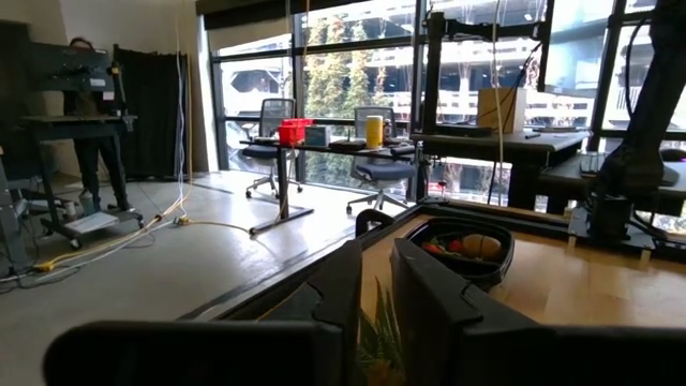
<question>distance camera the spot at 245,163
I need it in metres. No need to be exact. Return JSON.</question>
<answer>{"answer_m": 4.6}</answer>
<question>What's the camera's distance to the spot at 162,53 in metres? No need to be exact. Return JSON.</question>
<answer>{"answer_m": 4.1}</answer>
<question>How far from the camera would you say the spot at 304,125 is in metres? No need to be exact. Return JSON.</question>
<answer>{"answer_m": 2.5}</answer>
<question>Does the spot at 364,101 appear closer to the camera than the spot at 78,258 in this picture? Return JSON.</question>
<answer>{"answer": false}</answer>
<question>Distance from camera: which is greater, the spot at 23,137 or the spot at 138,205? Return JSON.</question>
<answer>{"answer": "spot at 138,205"}</answer>
